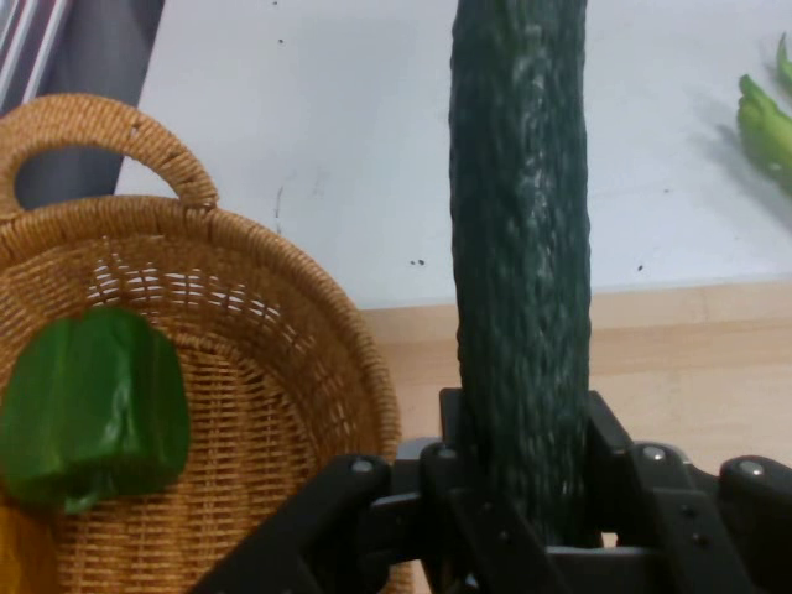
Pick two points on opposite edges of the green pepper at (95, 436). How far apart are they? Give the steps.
Real size ≈ 8.3 cm
Opposite edges: (95, 308), (95, 505)
Apparent size = 505 − 308 = 197 px
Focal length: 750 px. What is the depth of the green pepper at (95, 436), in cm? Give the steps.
Distance from the camera = focal length × real size / apparent size = 750 × 8.3 / 197 = 31.6 cm
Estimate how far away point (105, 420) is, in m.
0.300
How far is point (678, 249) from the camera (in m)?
0.399
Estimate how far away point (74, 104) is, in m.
0.303
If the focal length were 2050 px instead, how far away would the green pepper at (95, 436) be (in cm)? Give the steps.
Distance from the camera = focal length × real size / apparent size = 2050 × 8.3 / 197 = 86.4 cm
